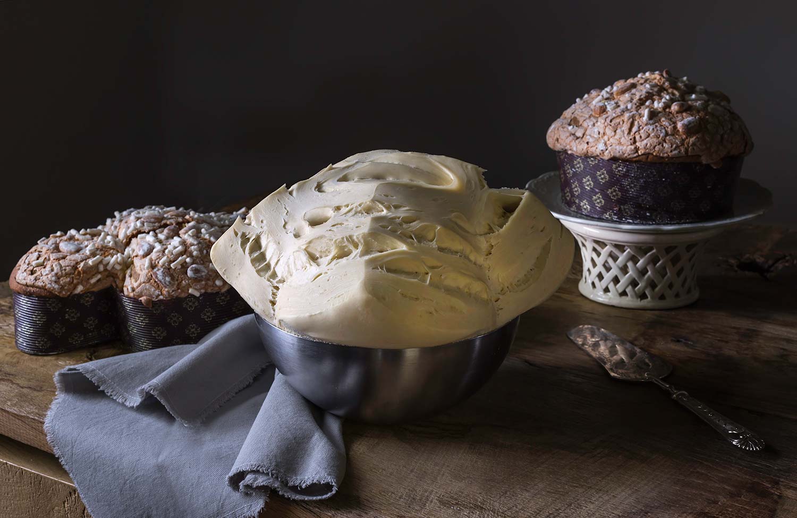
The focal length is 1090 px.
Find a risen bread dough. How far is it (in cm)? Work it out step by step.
Location: (395, 252)
Edges: (210, 255), (570, 248)
Span in pixels = √((570 − 210)² + (255 − 248)²) = 360 px
Real span ≈ 30.7 cm
Depth = focal length × real span ÷ span in pixels = 1090 × 30.7 ÷ 360 = 93.0 cm
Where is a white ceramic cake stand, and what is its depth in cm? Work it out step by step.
Location: (643, 250)
Edges: (581, 253), (770, 205)
Span in pixels = √((770 − 581)² + (253 − 205)²) = 195 px
Real span ≈ 21.9 cm
Depth = focal length × real span ÷ span in pixels = 1090 × 21.9 ÷ 195 = 122.4 cm
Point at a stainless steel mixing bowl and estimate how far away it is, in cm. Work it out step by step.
Location: (387, 374)
Edges: (274, 364), (494, 371)
Span in pixels = √((494 − 274)² + (371 − 364)²) = 220 px
Real span ≈ 18.8 cm
Depth = focal length × real span ÷ span in pixels = 1090 × 18.8 ÷ 220 = 93.1 cm
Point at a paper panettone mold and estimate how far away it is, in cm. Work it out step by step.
Location: (124, 282)
Edges: (14, 306), (210, 265)
Span in pixels = √((210 − 14)² + (306 − 265)²) = 200 px
Real span ≈ 20.2 cm
Depth = focal length × real span ÷ span in pixels = 1090 × 20.2 ÷ 200 = 110.1 cm
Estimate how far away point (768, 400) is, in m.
1.021
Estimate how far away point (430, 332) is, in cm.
88.1
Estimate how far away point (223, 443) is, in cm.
95.6
